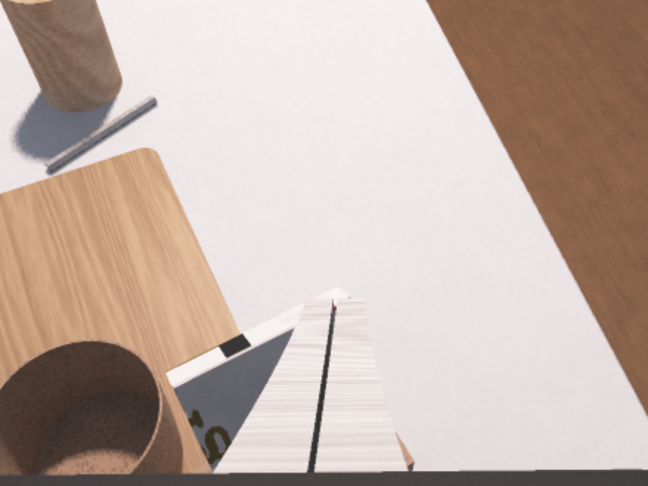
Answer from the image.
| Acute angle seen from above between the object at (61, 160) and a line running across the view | 47° |
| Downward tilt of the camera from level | 55° |
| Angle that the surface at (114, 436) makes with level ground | 0° |
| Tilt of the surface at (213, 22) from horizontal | 0° |
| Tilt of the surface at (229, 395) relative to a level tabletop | 56° |
